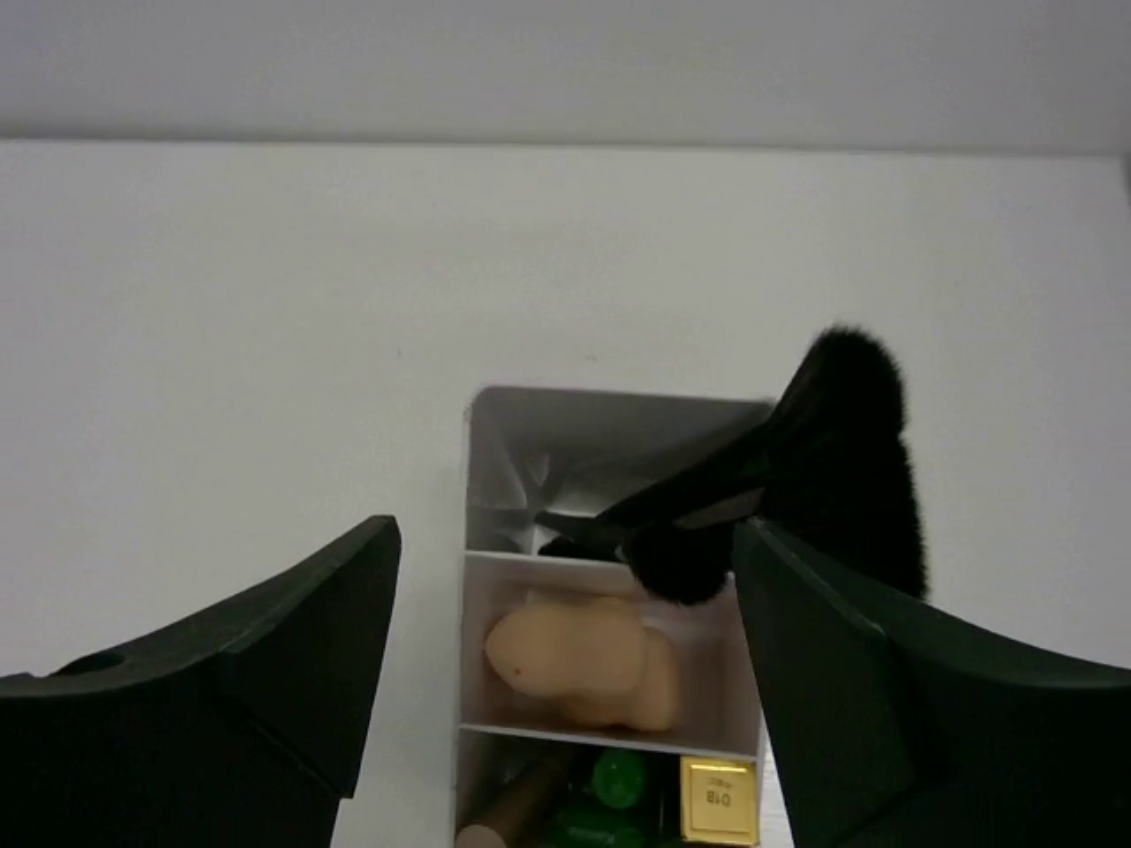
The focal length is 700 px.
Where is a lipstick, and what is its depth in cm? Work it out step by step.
Position in the image: (716, 797)
Edge pixels: (681, 802), (757, 802)
Apparent span = 757 - 681 = 76 px
Real span: about 2.2 cm
Depth = focal length * real span / apparent span = 700 * 2.2 / 76 = 20.3 cm
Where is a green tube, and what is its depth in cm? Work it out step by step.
Position in the image: (619, 778)
Edge pixels: (619, 749), (619, 810)
Apparent span = 810 - 749 = 61 px
Real span: about 1.8 cm
Depth = focal length * real span / apparent span = 700 * 1.8 / 61 = 20.7 cm
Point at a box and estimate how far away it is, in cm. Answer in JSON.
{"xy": [472, 463], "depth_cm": 21.3}
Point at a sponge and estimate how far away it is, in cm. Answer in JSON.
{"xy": [575, 663], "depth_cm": 23.4}
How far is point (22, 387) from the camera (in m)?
0.379
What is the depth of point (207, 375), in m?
0.373
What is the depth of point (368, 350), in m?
0.371
